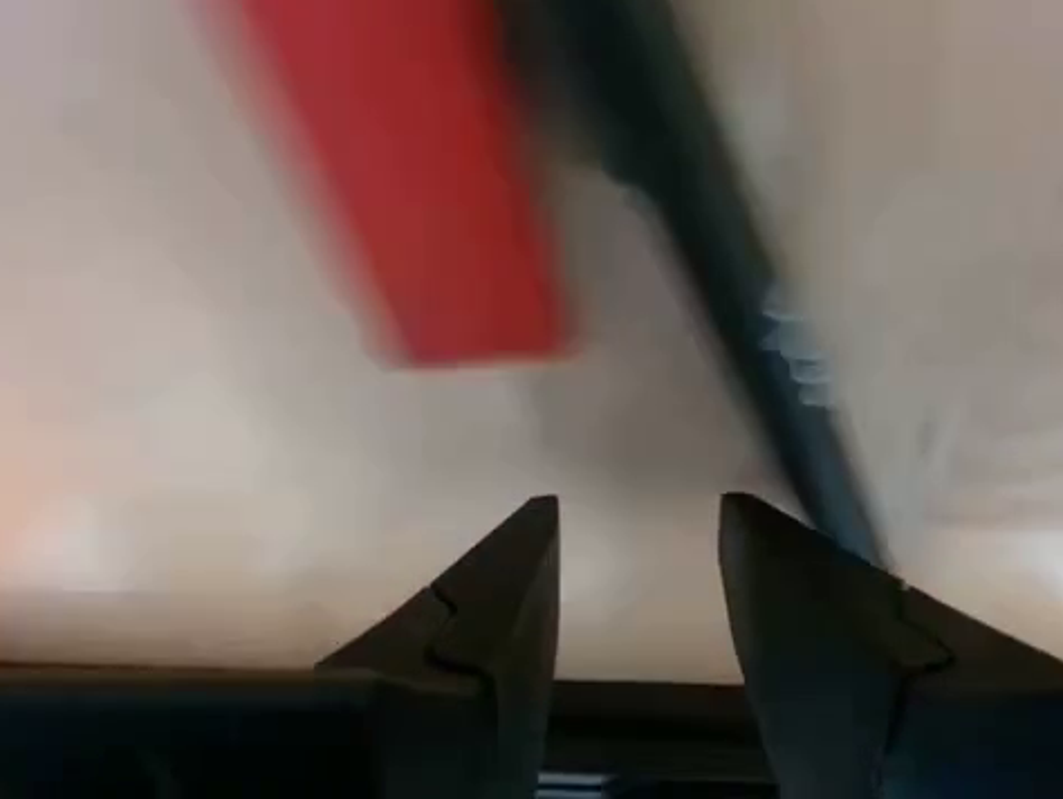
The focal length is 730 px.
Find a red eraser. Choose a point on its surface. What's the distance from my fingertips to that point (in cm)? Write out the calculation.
Where the fingertips would meet: pixel (641, 522), depth ≈ 10.9 cm
Red eraser: pixel (382, 57), depth ≈ 6.0 cm
Ahead = object depth - fingertip depth = 6.0 - 10.9 = -4.9 cm
Right of the fingertips ≈ -2.6 cm
Down from the fingertips ≈ -4.7 cm
Straight-line distance = √(ahead² + right² + down²) = √((-4.9)² + (-2.6)² + (-4.7)²) = 7.3 cm
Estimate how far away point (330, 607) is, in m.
0.150
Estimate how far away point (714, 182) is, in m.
0.072
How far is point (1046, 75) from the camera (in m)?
0.065
